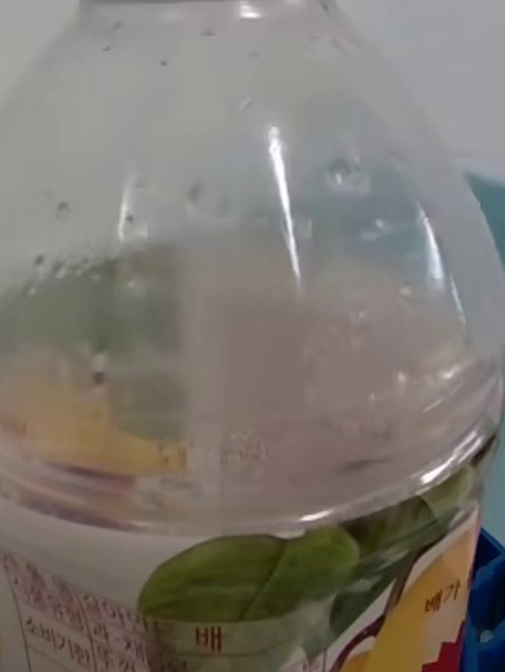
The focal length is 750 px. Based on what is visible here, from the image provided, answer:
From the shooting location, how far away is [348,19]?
11.73 inches

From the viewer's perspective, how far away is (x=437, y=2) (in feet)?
1.058

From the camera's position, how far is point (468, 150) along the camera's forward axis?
370 mm

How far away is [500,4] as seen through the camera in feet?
1.099

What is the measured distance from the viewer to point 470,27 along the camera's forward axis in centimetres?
33.5

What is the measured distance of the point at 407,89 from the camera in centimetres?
33.7
